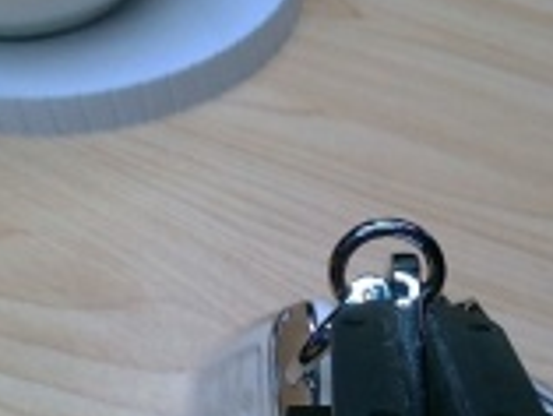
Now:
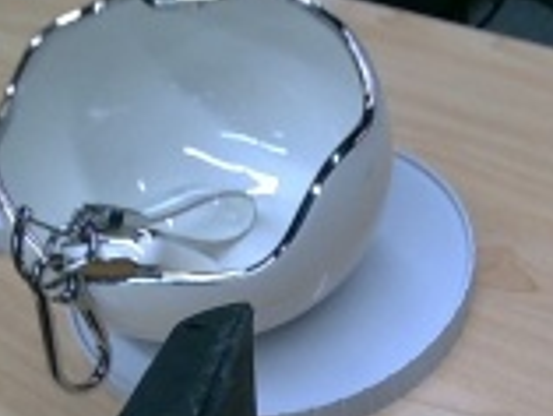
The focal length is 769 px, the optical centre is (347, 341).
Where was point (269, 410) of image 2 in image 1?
[65, 90]
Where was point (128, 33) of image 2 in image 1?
out of view
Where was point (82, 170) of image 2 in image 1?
out of view
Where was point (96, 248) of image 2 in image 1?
out of view
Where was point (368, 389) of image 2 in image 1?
[169, 76]
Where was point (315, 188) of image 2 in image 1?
out of view
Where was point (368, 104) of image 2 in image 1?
out of view
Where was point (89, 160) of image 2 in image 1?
out of view
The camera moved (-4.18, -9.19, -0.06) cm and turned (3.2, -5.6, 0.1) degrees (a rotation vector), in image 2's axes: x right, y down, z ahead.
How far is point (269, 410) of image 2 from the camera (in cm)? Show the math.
Match in image 1: (65, 90)
Lens distortion: small
Corrected for the turn = (65, 90) rotated by (-3.2, 5.6, -0.1) degrees = (151, 144)
Shift in y = 144 − 410 = -266 px
Pixels from centre = 144 − 341 = -197 px
Depth = (focal length × move down − pixels from centre × move ahead) ÷ shift = (769 × (-9.19) − (-197) × (-0.06)) ÷ (-266) = (-7067.11 − 11.82) ÷ (-266) = -7078.93 ÷ (-266) = 26.6 cm
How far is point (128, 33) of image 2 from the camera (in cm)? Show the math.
Match in image 1: out of view, so can't triangulate
Estimated depth ≈ 28.0 cm
